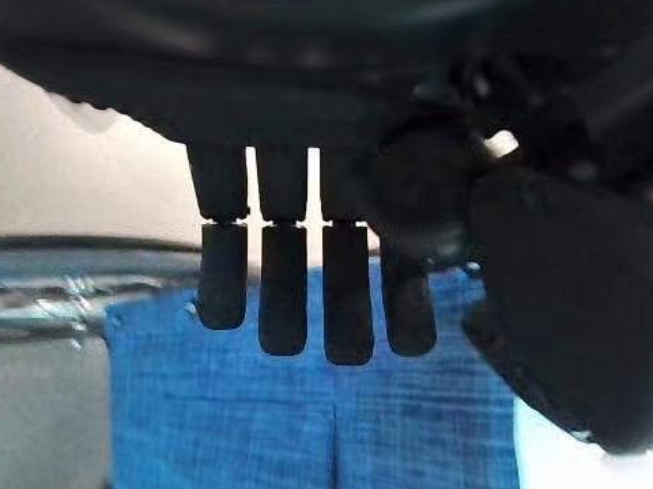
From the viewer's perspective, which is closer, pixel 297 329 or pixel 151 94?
pixel 151 94

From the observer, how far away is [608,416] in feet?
0.231

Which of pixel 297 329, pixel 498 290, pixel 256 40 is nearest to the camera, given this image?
pixel 256 40

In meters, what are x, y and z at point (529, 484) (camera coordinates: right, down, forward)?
(0.079, 0.093, 0.156)

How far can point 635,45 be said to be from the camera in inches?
2.17

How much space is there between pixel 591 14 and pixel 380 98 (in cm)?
2.7

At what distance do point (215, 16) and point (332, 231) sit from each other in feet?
0.281

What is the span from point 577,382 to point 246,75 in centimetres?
7.4

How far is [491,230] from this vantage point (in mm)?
73

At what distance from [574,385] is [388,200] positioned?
0.153 ft

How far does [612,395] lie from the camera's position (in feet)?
0.226

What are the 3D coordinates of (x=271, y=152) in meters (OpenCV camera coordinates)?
(-0.015, -0.024, 0.113)

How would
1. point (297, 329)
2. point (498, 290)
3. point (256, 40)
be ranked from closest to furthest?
point (256, 40)
point (498, 290)
point (297, 329)

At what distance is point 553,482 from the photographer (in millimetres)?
167

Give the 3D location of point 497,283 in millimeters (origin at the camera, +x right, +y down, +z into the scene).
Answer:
(32, 7, 77)

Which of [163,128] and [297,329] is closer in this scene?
[163,128]

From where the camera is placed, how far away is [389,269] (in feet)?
0.432

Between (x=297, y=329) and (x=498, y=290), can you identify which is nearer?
(x=498, y=290)

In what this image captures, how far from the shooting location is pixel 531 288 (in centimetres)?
7.3

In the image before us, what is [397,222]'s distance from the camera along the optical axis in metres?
0.078

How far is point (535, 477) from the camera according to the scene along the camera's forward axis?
0.157 meters

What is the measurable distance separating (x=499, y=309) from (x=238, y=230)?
8.7 cm

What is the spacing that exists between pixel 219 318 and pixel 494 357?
86 mm
